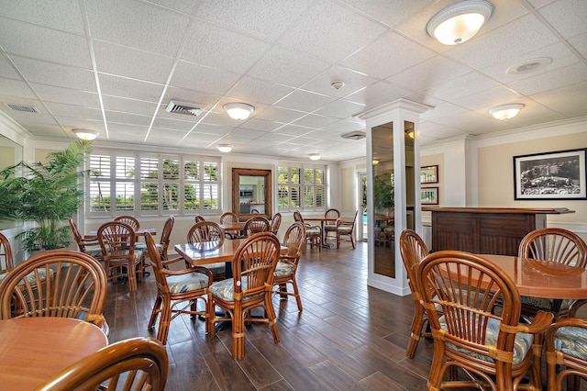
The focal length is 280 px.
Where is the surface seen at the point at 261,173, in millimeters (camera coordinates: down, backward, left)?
(-613, -7840, 899)

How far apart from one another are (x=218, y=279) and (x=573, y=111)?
17.9 feet

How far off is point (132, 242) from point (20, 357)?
10.7 ft

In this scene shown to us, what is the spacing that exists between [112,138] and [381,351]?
594cm

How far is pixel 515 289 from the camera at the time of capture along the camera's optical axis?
125 cm

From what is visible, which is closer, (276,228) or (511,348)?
(511,348)

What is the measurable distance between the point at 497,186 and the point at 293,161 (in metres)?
5.08

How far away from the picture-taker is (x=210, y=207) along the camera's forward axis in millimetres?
7094

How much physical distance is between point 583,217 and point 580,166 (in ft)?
2.63

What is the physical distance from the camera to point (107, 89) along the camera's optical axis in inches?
121

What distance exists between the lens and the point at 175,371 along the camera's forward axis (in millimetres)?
2045

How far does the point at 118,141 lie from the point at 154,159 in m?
0.79

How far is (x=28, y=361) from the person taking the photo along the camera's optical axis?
95 cm

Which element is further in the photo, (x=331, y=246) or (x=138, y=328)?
(x=331, y=246)

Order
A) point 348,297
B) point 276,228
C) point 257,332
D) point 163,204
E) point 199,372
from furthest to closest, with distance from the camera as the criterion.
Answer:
point 163,204 → point 276,228 → point 348,297 → point 257,332 → point 199,372

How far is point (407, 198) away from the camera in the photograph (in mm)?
3846

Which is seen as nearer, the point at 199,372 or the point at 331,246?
the point at 199,372

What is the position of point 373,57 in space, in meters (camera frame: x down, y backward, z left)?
(-1.22, -2.43, -0.71)

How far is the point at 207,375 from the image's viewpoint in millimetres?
1996

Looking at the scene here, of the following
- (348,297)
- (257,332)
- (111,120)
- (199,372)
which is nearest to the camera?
(199,372)

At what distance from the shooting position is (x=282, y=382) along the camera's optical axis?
191 centimetres

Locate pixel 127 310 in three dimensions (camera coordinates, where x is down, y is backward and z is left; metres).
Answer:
(1.32, -3.17, 1.92)

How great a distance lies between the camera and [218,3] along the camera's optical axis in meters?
1.76
